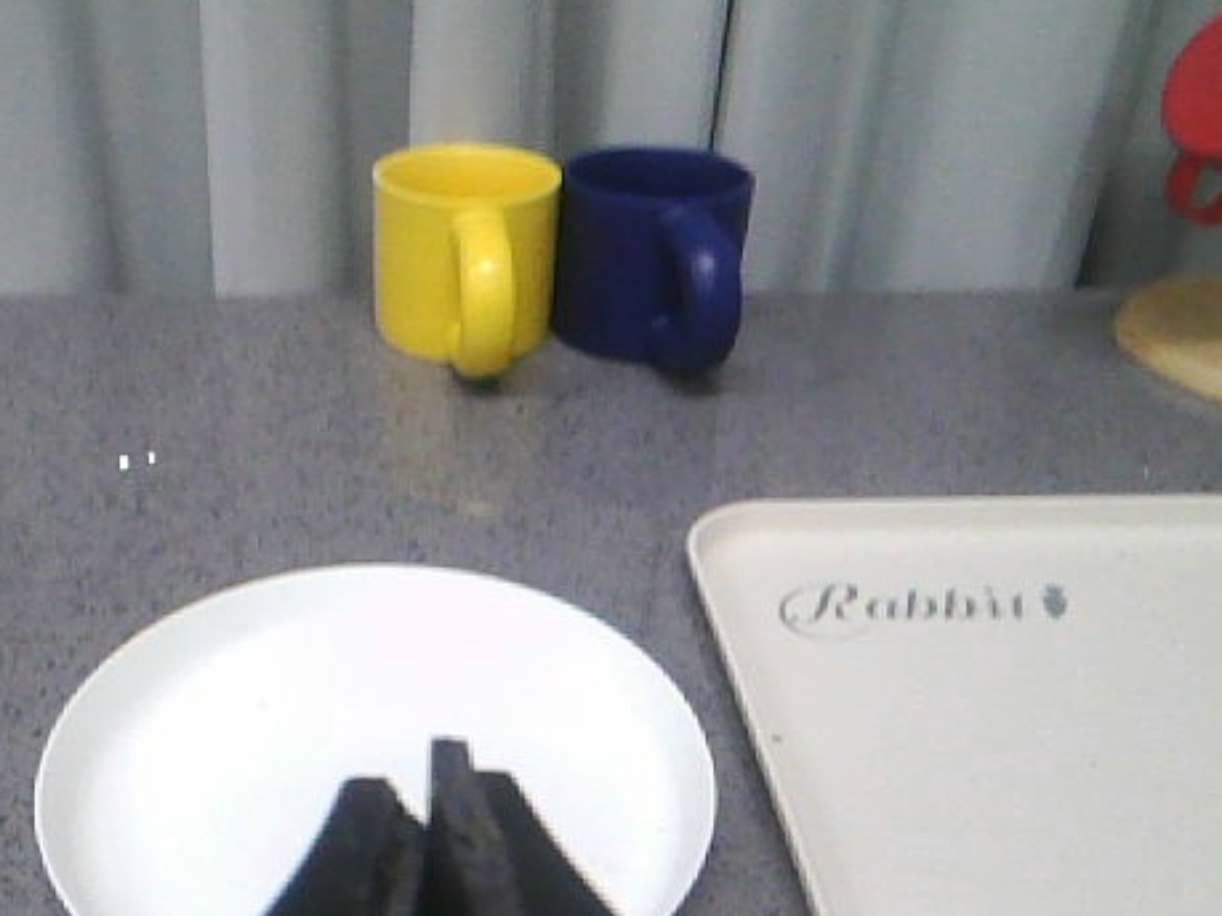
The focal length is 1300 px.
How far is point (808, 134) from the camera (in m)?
0.67
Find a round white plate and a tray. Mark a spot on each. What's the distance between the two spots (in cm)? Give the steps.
Round white plate: pixel (201, 754), depth ≈ 39.4 cm
Tray: pixel (1007, 696), depth ≈ 41.3 cm
Difference across the image ≈ 25.2 cm
Depth difference = 41.3 − 39.4 = 1.9 cm
Straight-line distance = √(difference across the image² + depth difference²) = √(25.2² + 1.9²) = 25.3 cm
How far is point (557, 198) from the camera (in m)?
0.61
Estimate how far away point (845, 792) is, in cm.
38.0
